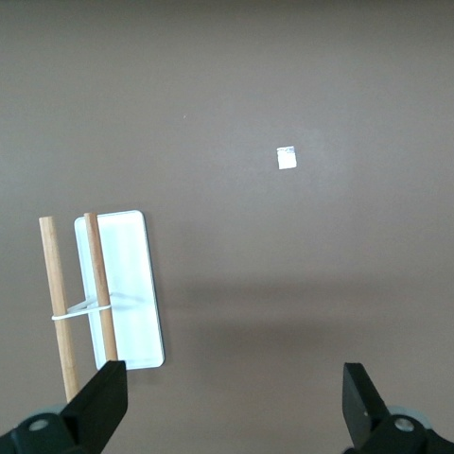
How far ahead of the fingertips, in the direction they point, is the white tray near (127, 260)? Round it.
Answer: Looking down the gripper's axis, the fingertips are behind the white tray near (127, 260) by 15 in.
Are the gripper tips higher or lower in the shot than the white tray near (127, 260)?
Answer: In the shot, the gripper tips appear lower than the white tray near (127, 260).
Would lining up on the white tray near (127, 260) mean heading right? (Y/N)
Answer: N
